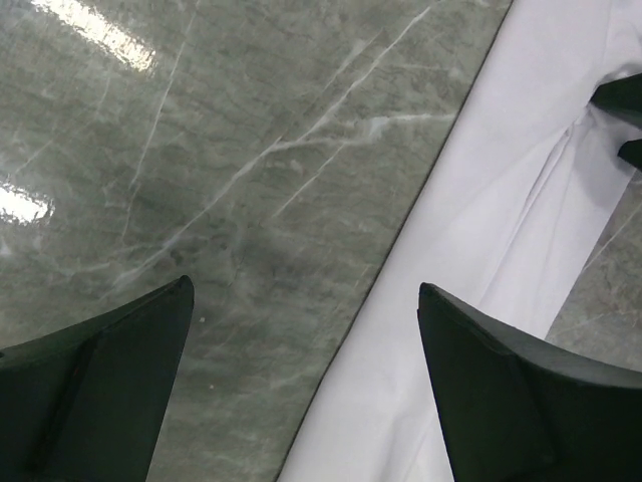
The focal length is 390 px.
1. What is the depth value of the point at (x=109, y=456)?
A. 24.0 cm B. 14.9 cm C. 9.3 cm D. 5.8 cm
C
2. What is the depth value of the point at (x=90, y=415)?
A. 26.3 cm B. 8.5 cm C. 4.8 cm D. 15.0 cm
B
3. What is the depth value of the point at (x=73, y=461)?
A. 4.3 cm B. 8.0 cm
B
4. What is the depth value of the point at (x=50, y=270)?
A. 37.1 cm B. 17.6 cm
B
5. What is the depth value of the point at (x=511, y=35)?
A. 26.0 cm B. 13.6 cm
A
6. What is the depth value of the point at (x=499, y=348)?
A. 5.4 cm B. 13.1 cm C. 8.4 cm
C
